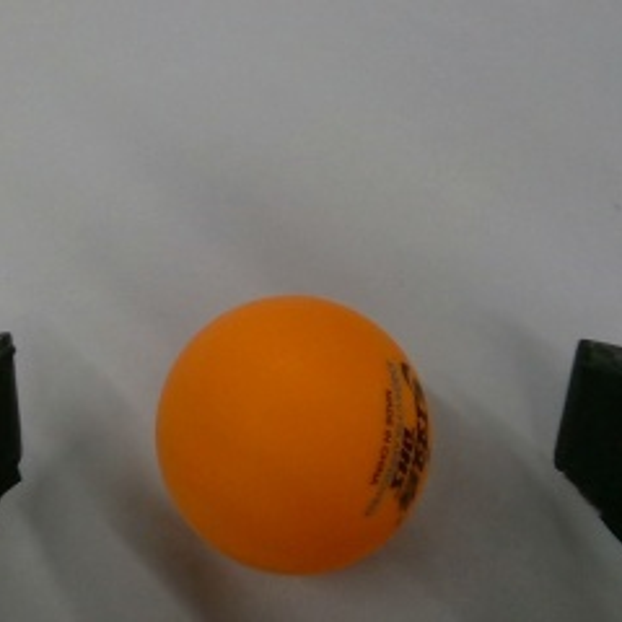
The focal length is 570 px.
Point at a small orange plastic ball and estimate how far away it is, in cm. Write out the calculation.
Position in the image: (291, 434)
Opposite edges: (292, 296), (292, 574)
Size in the image = 574 - 296 = 278 px
Real size ≈ 3.8 cm
Distance from the camera = focal length * real size / size in the image = 570 * 3.8 / 278 = 7.8 cm
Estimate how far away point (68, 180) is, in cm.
12.9
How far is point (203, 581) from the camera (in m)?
0.092
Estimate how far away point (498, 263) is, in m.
0.119
